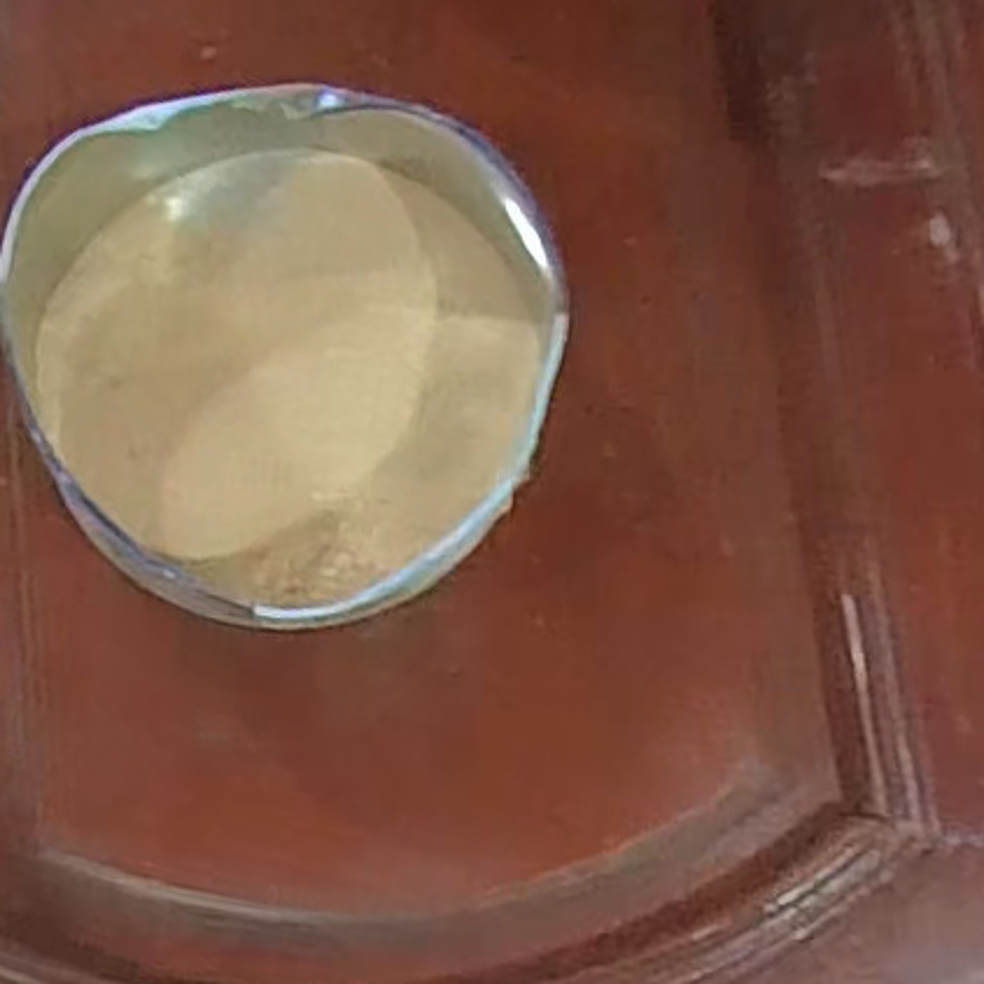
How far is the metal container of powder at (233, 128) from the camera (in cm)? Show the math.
Opposite edges: (0, 334), (568, 334)
True size: about 16.3 cm
Size in pixels = 568 - 0 = 568 px
Focal length: about 1370 px
Depth = focal length * true size / size in pixels = 1370 * 16.3 / 568 = 39.3 cm
